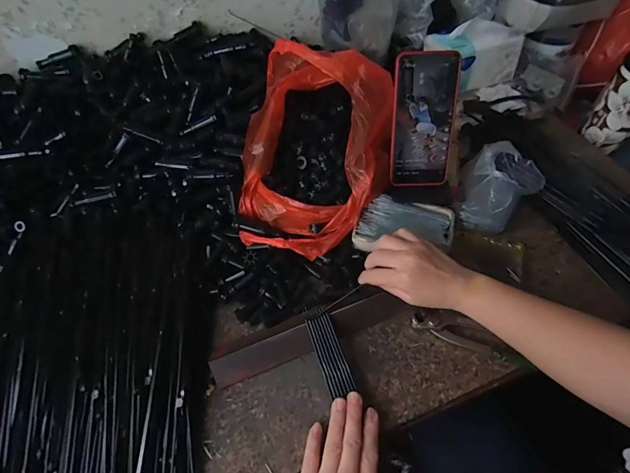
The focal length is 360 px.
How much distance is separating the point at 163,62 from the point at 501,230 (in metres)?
0.58

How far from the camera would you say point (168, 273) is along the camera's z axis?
45.1cm

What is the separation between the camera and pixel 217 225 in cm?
48.7

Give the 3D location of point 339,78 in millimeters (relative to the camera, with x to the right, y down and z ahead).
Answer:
(32, -206, 469)

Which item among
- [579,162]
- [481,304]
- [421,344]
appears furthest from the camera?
[579,162]

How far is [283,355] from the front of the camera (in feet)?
1.38

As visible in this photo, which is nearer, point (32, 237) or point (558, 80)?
point (32, 237)

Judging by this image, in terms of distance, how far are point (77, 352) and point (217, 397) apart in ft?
0.52

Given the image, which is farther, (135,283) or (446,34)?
(446,34)

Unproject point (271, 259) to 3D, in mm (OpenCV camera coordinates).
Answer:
(-57, 30, 476)

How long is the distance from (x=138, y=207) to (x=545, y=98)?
717 mm

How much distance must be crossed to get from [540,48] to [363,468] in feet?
2.48

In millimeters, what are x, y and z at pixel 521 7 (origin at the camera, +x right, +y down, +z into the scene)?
(356, -394, 624)

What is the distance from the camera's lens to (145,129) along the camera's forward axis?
553 mm

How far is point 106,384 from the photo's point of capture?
0.38 meters

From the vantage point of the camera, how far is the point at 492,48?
616 mm

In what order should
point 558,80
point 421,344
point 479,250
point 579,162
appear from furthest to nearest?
point 558,80
point 579,162
point 479,250
point 421,344

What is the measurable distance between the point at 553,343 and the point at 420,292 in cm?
12.8

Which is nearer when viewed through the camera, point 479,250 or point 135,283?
point 135,283

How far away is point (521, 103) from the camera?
0.65 m

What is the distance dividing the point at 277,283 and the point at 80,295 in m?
0.23

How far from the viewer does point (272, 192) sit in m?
0.48

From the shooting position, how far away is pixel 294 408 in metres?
0.40
